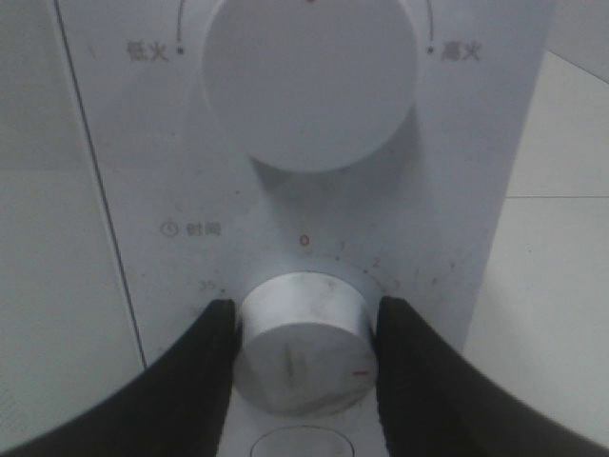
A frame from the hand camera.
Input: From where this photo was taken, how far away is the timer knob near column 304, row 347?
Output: It's 4.4 in away.
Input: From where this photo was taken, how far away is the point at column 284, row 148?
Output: It's 3.4 in away.
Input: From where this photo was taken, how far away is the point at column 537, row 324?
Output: It's 11.4 in away.
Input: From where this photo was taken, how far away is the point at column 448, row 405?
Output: It's 2.9 in away.
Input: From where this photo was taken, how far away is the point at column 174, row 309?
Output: It's 5.1 in away.
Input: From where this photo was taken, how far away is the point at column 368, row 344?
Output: It's 4.5 in away.
